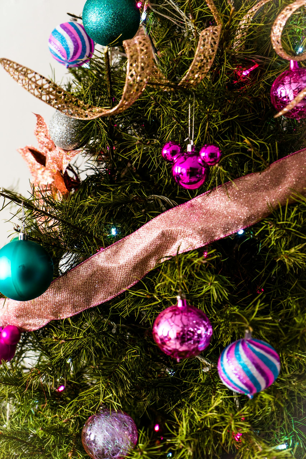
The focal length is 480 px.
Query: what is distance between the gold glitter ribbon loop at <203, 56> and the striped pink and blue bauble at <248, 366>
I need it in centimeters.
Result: 30.7 cm.
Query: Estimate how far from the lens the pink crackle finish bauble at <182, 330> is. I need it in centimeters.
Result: 46.1 cm.
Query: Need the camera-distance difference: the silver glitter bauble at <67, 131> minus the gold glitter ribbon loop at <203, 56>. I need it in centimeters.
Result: 14.0 cm.
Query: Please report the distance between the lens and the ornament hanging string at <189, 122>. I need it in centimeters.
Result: 50.1 cm.
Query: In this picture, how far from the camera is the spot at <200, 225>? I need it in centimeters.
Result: 53.2 cm.
